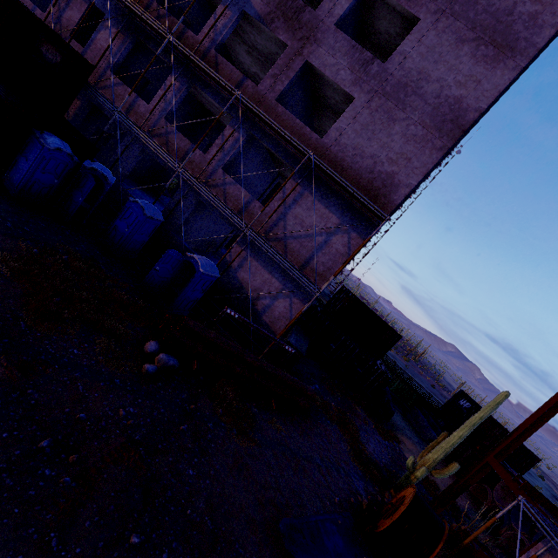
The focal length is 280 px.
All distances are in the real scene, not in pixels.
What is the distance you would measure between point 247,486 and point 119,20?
68.7ft

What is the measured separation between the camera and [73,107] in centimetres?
1477

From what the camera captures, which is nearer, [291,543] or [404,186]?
[291,543]

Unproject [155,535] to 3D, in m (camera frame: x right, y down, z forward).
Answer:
(-2.12, 4.41, 4.79)

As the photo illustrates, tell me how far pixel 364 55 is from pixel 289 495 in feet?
55.1

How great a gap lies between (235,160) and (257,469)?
13728 mm

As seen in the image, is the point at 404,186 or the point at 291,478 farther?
the point at 404,186

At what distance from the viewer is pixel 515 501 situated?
848 cm

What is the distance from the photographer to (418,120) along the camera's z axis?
11992 millimetres

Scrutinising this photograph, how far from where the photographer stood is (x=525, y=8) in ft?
36.7

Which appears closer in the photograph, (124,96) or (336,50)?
(336,50)

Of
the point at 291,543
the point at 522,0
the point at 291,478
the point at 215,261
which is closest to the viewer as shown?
the point at 291,543

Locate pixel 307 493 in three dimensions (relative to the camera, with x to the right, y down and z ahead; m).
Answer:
(0.83, 6.33, 8.22)

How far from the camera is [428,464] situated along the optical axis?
1129cm

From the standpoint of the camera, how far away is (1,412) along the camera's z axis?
184 inches

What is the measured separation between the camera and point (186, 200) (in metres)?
13.9

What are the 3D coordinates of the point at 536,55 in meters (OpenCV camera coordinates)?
(10.43, -9.06, 11.30)

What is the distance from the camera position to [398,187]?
12.2m

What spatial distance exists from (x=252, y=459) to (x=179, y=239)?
10.3 meters

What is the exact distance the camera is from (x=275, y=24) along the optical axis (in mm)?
12844

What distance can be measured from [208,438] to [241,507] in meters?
1.74

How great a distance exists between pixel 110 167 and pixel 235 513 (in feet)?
51.0

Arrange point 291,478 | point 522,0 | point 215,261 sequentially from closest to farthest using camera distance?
point 291,478, point 522,0, point 215,261
